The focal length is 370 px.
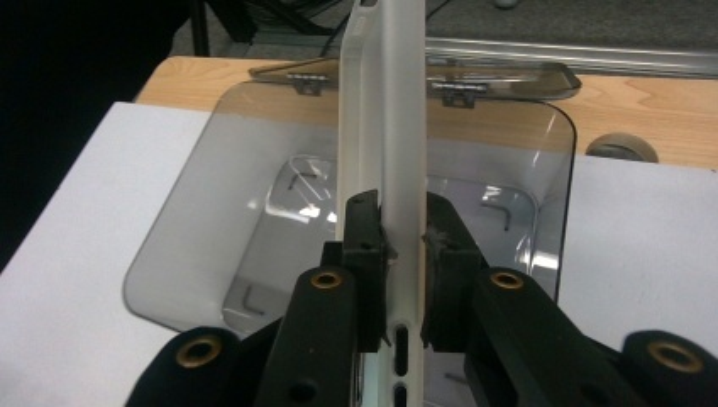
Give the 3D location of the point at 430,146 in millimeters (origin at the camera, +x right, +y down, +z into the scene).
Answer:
(62, -48, 317)

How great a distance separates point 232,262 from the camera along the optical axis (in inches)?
12.56

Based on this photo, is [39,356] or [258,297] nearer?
[258,297]

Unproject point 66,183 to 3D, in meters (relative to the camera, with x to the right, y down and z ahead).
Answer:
(-0.336, -0.022, 0.421)

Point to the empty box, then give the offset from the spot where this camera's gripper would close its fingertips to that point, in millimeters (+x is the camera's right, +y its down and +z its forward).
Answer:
(193, 223), offset (-125, 8, 147)

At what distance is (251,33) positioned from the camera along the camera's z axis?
1.474 metres

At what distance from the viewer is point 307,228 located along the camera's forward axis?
12.39 inches

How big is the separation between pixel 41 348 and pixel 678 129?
1.893ft

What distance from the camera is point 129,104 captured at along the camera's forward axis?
1.484 feet

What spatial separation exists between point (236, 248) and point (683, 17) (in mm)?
1359

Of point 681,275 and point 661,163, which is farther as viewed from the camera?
point 661,163

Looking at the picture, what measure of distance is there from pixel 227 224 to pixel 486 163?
21.5 cm

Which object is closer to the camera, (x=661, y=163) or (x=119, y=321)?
(x=661, y=163)

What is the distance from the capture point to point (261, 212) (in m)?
0.333

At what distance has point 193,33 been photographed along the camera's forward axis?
1320 millimetres

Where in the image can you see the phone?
[385, 111]

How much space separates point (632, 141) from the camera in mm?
294

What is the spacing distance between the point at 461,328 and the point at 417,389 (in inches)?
0.69

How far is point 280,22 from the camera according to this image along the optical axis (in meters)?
1.411
